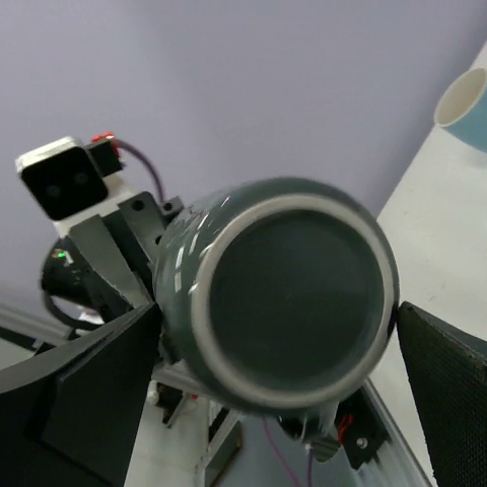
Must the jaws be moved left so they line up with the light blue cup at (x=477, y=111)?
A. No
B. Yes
A

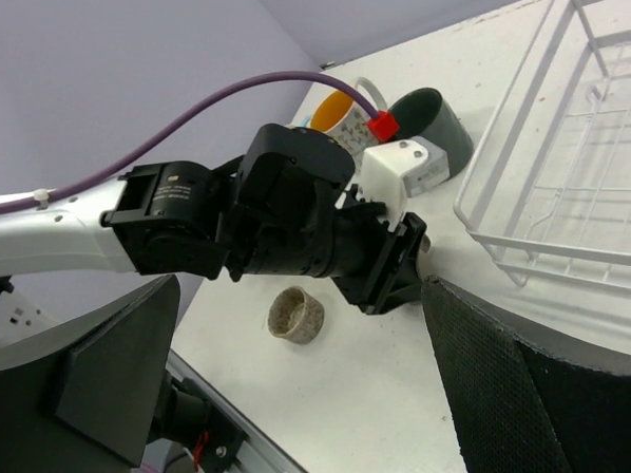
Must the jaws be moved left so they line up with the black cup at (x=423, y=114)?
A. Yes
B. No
B

